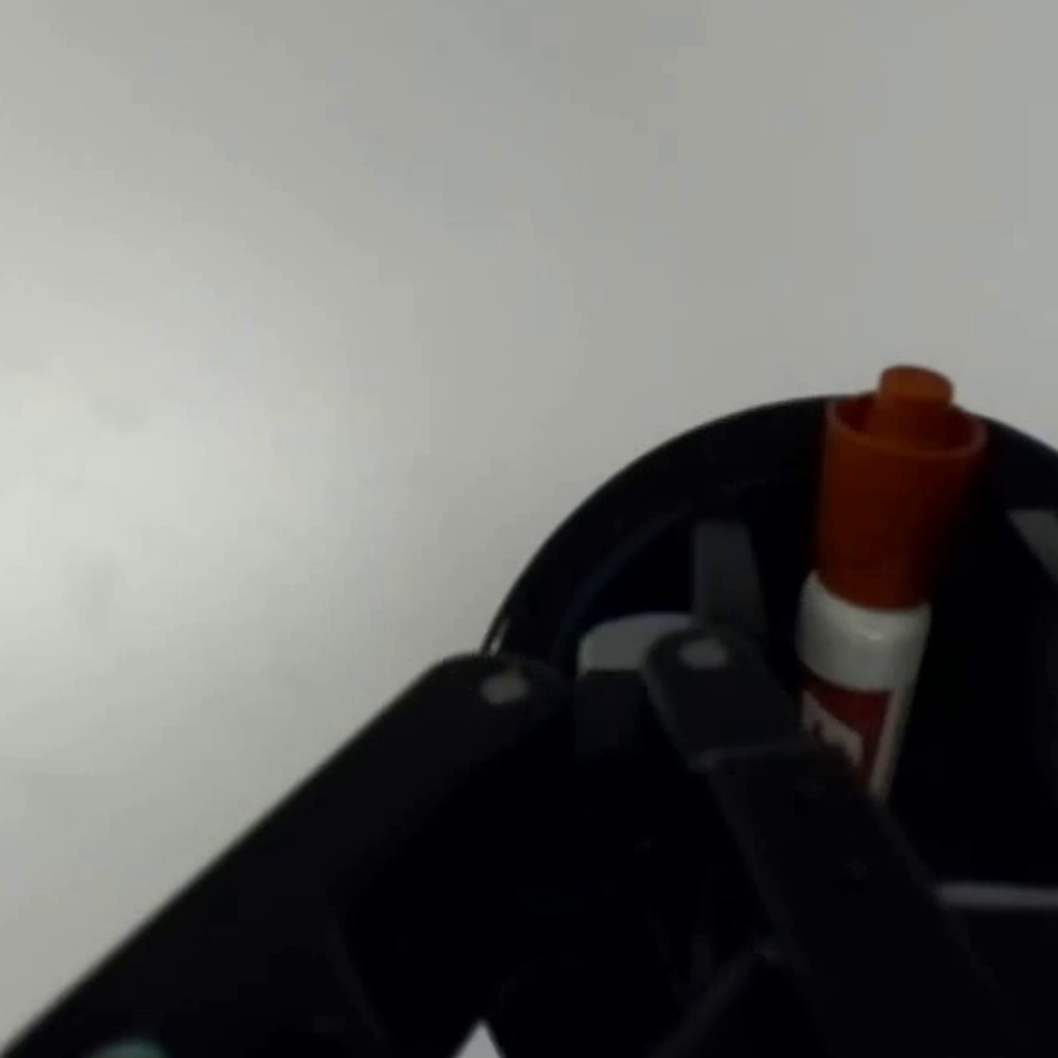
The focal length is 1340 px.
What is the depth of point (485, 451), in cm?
26.0
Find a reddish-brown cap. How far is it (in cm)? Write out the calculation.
Pixel: (899, 434)
Edges: (886, 608), (912, 366)
Size in the image = √((912 − 886)² + (608 − 366)²) = 243 px
True size ≈ 2.9 cm
Distance = focal length × true size ÷ size in the image = 1340 × 2.9 ÷ 243 = 16.0 cm
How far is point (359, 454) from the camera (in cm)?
25.7
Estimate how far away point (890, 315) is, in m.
0.282
